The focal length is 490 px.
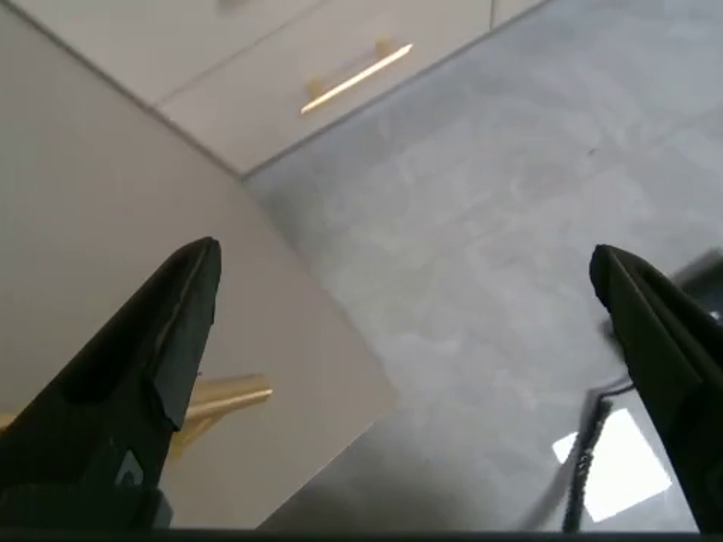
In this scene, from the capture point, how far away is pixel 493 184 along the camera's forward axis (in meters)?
0.723

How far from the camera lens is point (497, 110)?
0.730 m

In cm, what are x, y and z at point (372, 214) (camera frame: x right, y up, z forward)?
(1.8, 8.6, 75.2)

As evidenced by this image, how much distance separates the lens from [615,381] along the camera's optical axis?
650 millimetres

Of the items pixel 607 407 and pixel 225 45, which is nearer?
pixel 225 45

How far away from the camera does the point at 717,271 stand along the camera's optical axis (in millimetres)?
636

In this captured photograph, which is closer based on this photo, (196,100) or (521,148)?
(196,100)

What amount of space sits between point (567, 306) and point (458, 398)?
0.646 ft

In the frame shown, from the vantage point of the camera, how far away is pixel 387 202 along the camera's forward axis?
29.50 inches

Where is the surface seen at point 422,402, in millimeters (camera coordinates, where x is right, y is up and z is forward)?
(87, -186, 700)

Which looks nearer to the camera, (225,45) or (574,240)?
(225,45)

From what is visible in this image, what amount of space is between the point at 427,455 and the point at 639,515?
0.912 feet

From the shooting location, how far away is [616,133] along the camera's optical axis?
2.288 feet

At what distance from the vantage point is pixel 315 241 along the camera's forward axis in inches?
30.10

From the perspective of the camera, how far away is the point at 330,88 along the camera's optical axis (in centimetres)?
55.3

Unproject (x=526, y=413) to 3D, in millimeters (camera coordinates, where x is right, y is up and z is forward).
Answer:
(225, -194, 668)

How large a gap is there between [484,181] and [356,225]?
0.201 m

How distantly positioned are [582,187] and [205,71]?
0.523 metres

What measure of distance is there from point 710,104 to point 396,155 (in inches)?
17.44

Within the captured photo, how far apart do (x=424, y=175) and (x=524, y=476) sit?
1.463ft

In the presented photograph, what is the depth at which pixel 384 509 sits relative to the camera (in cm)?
69.1
